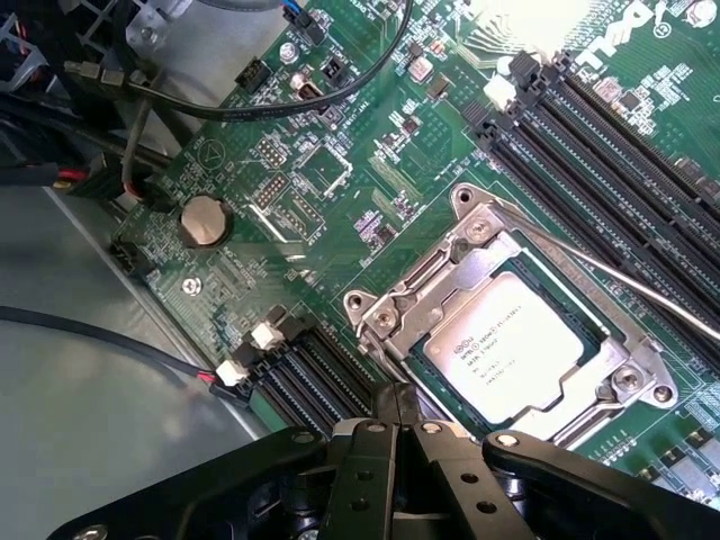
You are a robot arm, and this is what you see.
Along the viewing direction, how far away is the green motherboard at (293, 243)?
A. 0.17 m
B. 0.57 m
C. 0.32 m
D. 1.04 m
A
Depth reading at the spot at (224, 56)?
A. 0.19 m
B. 0.09 m
C. 0.05 m
D. 0.39 m
A
Depth to the cpu at (512, 343), please.
A. 0.15 m
B. 0.24 m
A
how about the spot at (126, 437), is it farther than 0.3 m from the camera
A. No
B. Yes
A
What's the length of the vector from the spot at (627, 295) to the spot at (224, 56)?
A. 0.05 m
B. 0.19 m
C. 0.37 m
D. 0.09 m
B
